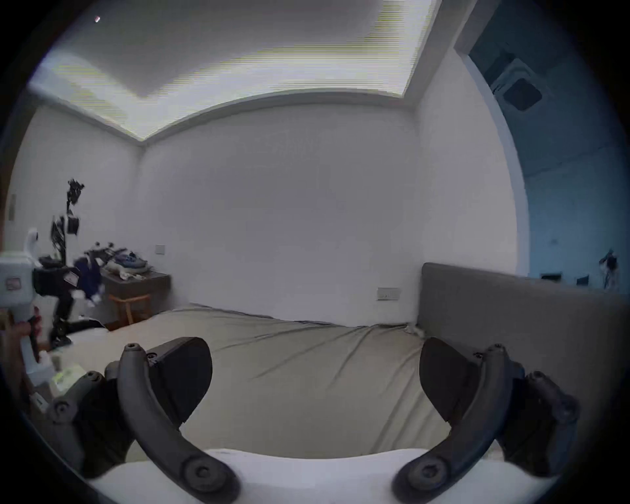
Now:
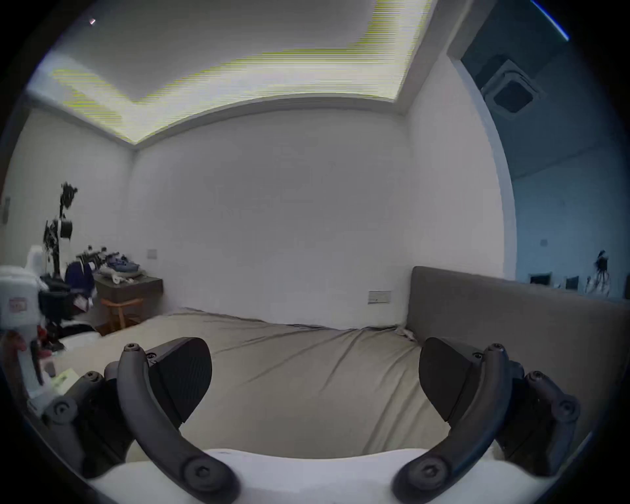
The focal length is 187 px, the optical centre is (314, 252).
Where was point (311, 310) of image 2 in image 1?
[319, 306]
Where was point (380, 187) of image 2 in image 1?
[389, 181]
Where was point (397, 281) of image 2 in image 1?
[407, 278]
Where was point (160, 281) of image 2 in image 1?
[168, 276]
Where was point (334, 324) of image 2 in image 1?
[342, 321]
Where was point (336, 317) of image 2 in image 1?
[345, 314]
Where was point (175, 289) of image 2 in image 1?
[183, 285]
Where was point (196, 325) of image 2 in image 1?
[201, 322]
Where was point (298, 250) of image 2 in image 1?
[307, 246]
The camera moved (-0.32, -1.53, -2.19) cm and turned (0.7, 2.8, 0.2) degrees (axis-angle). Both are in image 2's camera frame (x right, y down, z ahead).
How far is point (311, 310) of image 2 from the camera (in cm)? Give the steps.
Same point in image 1: (319, 306)
Lens distortion: small
With the camera's turn undone = (319, 306) rotated by (-0.7, -2.8, -0.2) degrees = (310, 308)
Disparity in y = 308 − 310 = -2 px, too small to triangulate
Depth by eye ≈ 138.6 cm
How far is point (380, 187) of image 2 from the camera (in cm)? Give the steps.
Same point in image 1: (389, 181)
Lens distortion: too large to triangulate
Depth by eye ≈ 134.1 cm
